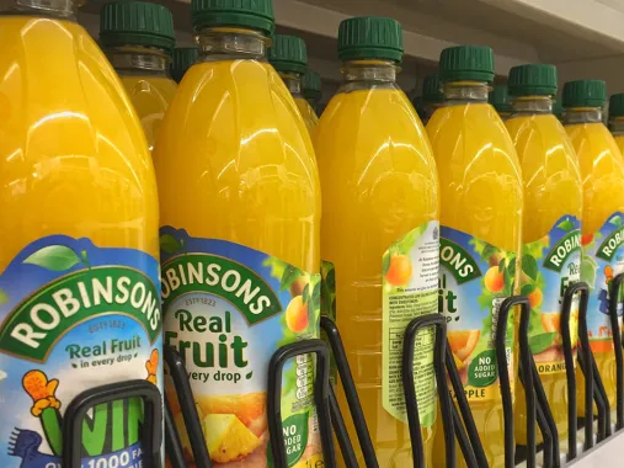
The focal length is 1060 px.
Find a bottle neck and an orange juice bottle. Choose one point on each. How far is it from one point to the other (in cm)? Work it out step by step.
Bottle neck: at (232, 44), depth ≈ 54.2 cm
Orange juice bottle: at (385, 254), depth ≈ 58.7 cm
Difference in the image plane ≈ 13.2 cm
Depth difference = 58.7 − 54.2 = 4.5 cm
Total distance = √(difference in the image plane² + depth difference²) = √(13.2² + 4.5²) = 13.9 cm
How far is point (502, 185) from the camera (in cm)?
67.0
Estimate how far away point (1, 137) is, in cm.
45.4
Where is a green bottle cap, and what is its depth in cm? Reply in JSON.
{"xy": [369, 38], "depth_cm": 58.8}
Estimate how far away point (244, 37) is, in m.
0.543
